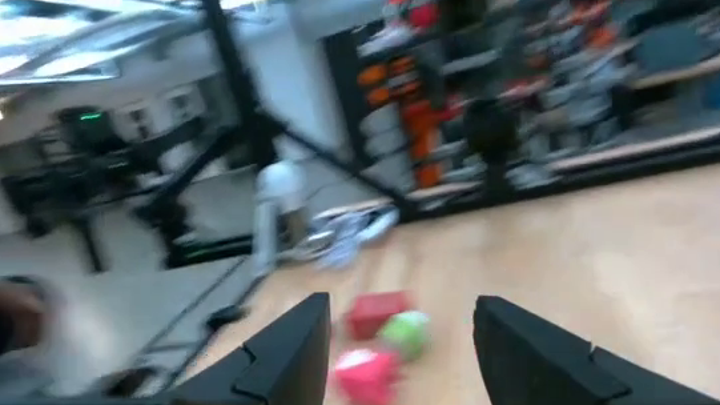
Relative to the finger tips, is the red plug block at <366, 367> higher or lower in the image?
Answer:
lower
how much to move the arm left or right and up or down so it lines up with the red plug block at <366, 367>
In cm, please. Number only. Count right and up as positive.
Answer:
[-0.5, -15.4]
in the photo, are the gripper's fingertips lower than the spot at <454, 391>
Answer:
no
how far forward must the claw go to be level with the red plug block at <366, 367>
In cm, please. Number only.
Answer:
17.6
